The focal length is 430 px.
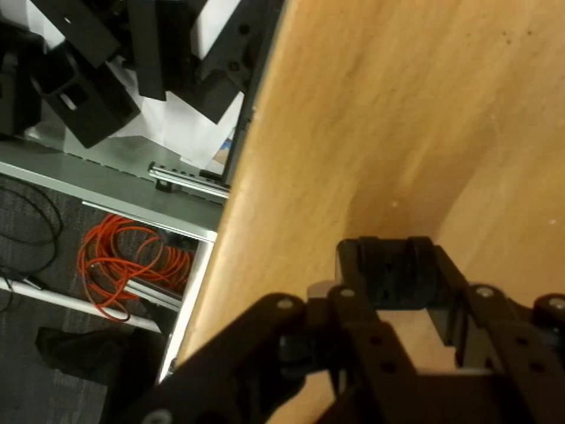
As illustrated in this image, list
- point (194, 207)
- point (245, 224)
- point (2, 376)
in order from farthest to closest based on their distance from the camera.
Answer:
point (2, 376) → point (194, 207) → point (245, 224)

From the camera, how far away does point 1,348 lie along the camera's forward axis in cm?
157.2

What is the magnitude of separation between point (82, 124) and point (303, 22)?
0.953ft

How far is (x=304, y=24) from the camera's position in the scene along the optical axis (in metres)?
0.157

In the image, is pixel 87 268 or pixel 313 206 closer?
pixel 313 206

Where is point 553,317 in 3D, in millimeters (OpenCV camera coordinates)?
(73, 28, 111)

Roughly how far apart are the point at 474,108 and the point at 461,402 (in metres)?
0.121

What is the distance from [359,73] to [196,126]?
284mm

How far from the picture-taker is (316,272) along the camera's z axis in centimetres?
20.6

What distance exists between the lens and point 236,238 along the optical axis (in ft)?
0.656

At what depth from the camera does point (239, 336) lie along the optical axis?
4.17 inches

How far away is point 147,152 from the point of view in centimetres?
44.4

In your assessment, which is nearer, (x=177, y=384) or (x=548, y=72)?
(x=177, y=384)

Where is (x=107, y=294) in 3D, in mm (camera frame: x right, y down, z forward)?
(-549, 260, 1408)

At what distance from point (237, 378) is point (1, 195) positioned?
1449 mm

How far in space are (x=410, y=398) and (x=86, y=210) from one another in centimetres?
136.7

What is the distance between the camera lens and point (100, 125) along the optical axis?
1.262ft

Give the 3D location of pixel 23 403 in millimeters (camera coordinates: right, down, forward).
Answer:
(-971, 722, 1695)

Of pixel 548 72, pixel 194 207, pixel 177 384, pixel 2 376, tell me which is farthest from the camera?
pixel 2 376

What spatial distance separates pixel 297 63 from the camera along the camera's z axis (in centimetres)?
16.4

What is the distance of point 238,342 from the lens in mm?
104

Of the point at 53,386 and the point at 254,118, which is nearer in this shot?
the point at 254,118

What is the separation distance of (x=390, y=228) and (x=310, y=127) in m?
0.059
